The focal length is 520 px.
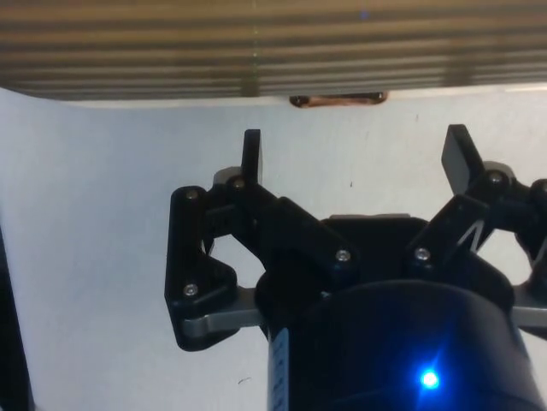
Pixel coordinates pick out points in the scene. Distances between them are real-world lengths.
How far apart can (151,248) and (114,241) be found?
33mm

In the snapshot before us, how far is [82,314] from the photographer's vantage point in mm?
507

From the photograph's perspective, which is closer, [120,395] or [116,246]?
[116,246]

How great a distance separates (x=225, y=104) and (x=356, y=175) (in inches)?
4.65

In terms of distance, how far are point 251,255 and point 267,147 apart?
10.5 cm

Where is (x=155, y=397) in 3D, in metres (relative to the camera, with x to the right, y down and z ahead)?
(-0.128, 0.196, 0.561)

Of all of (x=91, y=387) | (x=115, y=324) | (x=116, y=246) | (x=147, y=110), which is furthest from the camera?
(x=91, y=387)

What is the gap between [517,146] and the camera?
402mm

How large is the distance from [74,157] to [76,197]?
0.122ft

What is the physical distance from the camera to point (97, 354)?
0.532m

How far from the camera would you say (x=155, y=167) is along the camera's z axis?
424 millimetres

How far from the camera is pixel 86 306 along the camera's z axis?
0.501 meters

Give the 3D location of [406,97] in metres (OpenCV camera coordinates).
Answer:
(0.097, -0.087, 0.386)

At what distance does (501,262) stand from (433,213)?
0.264 ft

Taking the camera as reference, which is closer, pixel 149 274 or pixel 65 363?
pixel 149 274

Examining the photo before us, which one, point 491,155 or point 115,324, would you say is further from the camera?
point 115,324

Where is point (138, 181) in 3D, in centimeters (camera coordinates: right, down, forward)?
(-11.4, -2.8, 43.1)

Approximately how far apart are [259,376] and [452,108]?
32.3 cm

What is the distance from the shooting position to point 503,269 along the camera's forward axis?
1.504 feet

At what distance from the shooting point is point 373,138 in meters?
0.403

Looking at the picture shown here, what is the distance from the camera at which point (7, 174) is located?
0.435m

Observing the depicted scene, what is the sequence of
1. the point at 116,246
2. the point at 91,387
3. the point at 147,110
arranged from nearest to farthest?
the point at 147,110
the point at 116,246
the point at 91,387

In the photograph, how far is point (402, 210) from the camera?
433mm
